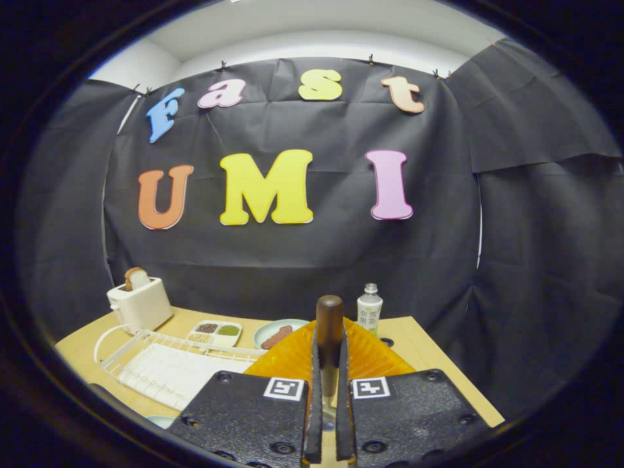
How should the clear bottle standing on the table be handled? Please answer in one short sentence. Grip it gently around its body and keep it upright.
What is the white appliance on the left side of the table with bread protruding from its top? A toaster
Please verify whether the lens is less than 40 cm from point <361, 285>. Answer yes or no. no
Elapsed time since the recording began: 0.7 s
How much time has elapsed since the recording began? 0.7 s
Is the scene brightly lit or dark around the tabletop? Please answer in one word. Bright
